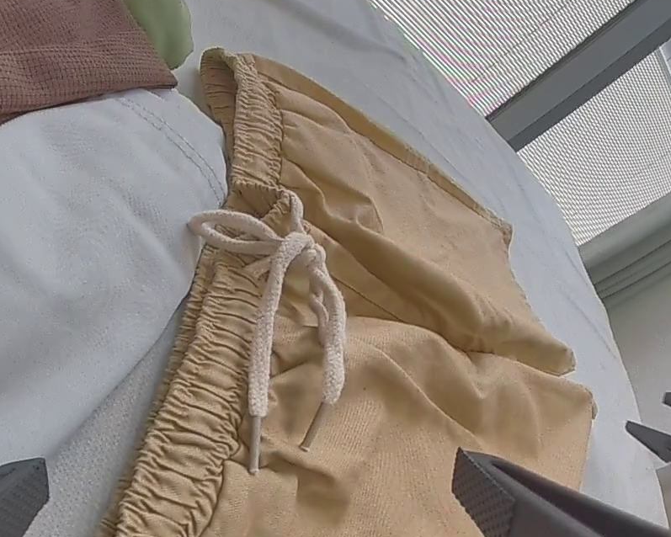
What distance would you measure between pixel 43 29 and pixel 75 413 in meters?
0.150

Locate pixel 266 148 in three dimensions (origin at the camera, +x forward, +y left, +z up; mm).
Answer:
(227, 36, 65)

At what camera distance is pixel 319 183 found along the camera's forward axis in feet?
0.801

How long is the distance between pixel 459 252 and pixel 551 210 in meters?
1.086

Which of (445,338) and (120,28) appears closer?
(120,28)

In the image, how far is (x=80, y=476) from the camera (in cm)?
11.8

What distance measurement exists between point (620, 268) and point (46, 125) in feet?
6.989

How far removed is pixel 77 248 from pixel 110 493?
3.28 inches

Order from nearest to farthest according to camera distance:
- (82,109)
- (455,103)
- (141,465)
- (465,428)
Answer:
(141,465), (82,109), (465,428), (455,103)

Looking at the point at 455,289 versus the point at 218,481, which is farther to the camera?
the point at 455,289

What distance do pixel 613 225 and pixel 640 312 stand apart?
1.396ft

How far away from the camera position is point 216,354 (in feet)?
0.516

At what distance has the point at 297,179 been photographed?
0.767ft

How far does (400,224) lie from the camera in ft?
1.163

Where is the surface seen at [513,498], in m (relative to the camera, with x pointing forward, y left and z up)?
(0.079, -0.036, -0.044)

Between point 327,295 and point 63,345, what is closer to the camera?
point 63,345

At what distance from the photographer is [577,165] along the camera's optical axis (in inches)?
59.62

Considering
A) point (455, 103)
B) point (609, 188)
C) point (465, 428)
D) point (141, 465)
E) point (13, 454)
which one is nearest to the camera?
point (13, 454)

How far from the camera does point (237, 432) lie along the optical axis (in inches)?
6.02

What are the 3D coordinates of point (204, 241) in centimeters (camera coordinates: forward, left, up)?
(18.3, 5.7, 1.2)

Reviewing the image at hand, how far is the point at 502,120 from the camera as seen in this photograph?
1428 mm

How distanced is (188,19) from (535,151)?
4.914 ft

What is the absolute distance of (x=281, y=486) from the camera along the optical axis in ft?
0.524
